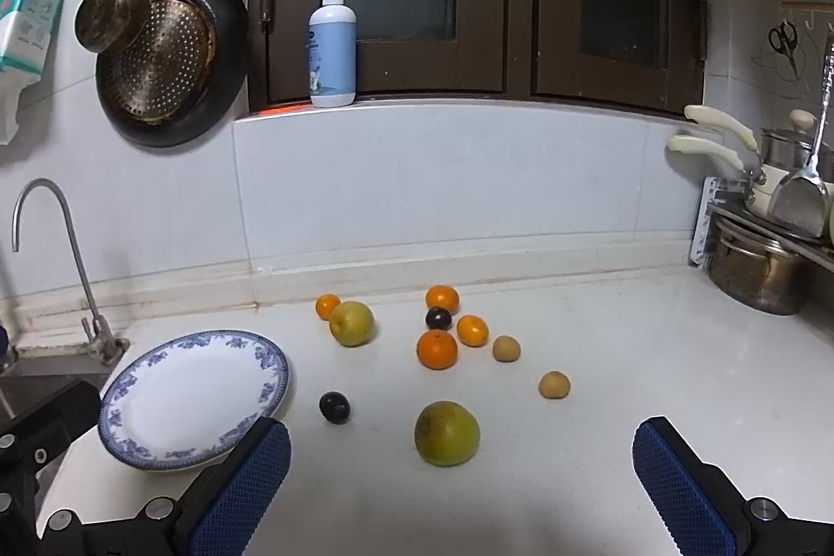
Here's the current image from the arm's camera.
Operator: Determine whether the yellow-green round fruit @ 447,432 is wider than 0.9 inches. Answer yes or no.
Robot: Yes
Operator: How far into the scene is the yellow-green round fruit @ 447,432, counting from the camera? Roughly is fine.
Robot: Approx. 11 inches
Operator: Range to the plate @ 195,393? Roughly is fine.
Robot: Approx. 14 inches
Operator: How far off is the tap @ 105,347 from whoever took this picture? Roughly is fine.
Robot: Approx. 15 inches
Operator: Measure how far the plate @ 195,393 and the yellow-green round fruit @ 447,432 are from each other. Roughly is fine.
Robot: Approx. 11 inches
